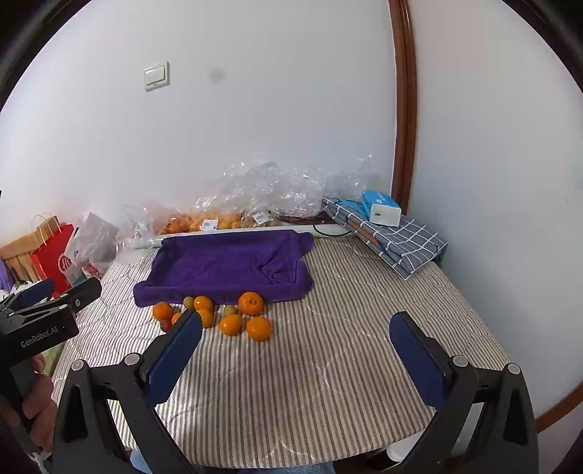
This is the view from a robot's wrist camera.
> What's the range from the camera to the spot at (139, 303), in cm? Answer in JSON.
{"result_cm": 38}
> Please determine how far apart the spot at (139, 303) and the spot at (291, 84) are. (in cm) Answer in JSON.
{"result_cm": 70}
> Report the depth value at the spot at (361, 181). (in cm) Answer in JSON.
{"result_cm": 69}
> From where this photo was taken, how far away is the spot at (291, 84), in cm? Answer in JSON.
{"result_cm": 54}
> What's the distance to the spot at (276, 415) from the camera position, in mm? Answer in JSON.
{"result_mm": 231}
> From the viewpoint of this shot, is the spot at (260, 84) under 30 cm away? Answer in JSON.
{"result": false}
